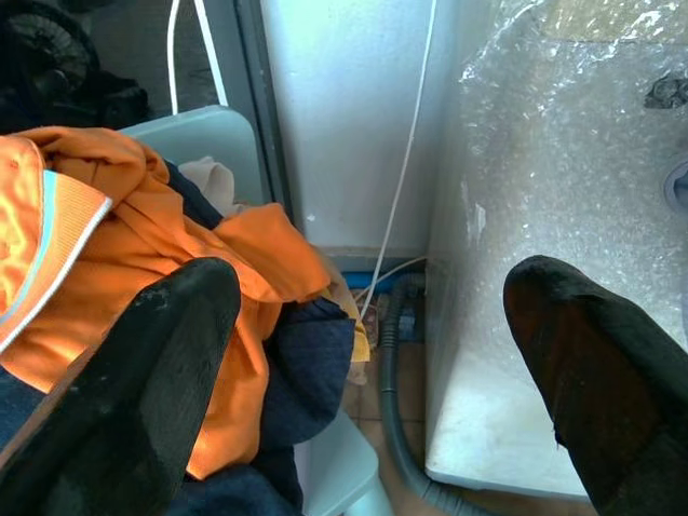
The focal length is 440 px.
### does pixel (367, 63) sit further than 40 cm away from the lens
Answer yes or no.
Yes.

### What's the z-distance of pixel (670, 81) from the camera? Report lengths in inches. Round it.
Approximately 9 in.

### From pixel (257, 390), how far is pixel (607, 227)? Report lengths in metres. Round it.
Approximately 0.24 m.

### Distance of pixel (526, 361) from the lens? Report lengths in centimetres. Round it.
Approximately 9 cm.

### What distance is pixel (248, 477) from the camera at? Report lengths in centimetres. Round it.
Approximately 22 cm.

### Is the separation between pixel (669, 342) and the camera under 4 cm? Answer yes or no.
No.

